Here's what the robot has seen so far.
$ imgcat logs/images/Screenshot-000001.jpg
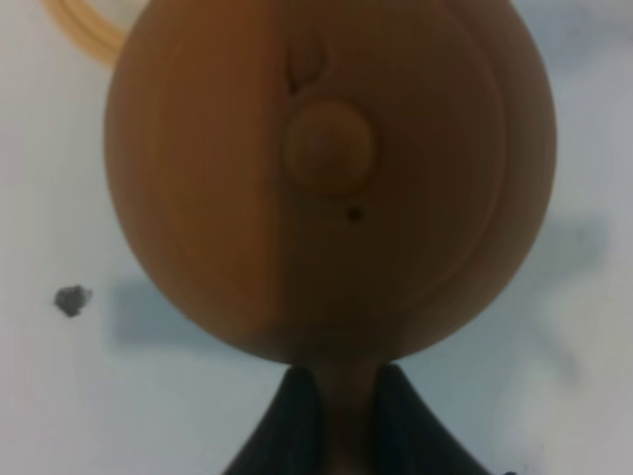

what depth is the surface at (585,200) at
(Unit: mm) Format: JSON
{"estimate_mm": 254}
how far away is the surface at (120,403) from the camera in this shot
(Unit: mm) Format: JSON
{"estimate_mm": 192}
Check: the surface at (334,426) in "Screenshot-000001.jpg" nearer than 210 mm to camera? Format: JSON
{"estimate": true}
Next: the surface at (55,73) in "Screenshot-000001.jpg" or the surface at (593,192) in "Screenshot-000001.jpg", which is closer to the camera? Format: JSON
{"estimate": "surface at (55,73) in \"Screenshot-000001.jpg\""}
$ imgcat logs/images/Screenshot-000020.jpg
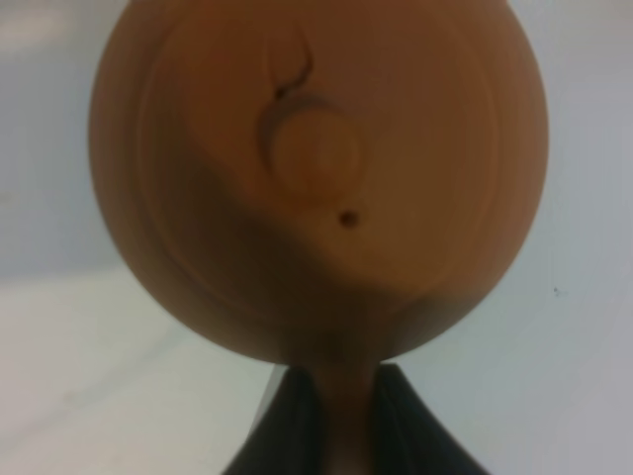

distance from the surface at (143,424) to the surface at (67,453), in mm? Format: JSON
{"estimate_mm": 41}
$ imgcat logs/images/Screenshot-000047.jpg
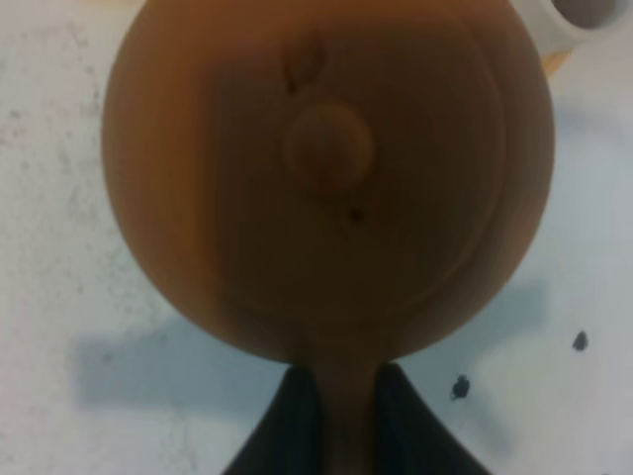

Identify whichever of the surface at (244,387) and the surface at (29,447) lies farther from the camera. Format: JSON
{"estimate": "surface at (244,387)"}
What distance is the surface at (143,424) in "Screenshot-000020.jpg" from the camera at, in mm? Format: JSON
{"estimate_mm": 289}
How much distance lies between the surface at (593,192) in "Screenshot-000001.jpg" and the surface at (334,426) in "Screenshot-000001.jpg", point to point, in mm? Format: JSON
{"estimate_mm": 195}
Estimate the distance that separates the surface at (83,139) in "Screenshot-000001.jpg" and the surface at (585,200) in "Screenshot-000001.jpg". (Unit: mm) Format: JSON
{"estimate_mm": 198}
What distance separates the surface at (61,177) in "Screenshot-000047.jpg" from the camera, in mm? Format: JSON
{"estimate_mm": 189}
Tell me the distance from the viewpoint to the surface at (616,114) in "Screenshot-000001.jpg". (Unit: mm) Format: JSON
{"estimate_mm": 257}
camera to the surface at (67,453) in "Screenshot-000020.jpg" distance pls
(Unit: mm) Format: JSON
{"estimate_mm": 254}
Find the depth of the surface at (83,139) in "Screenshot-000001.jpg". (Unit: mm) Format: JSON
{"estimate_mm": 183}
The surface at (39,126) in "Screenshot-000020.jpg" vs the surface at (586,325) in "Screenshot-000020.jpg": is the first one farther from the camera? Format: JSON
{"estimate": false}
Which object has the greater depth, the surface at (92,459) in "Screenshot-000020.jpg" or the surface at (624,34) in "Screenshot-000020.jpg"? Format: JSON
{"estimate": "surface at (92,459) in \"Screenshot-000020.jpg\""}
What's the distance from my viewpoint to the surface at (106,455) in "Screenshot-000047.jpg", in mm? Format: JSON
{"estimate_mm": 200}
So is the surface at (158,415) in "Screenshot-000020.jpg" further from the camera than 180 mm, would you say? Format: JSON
{"estimate": true}
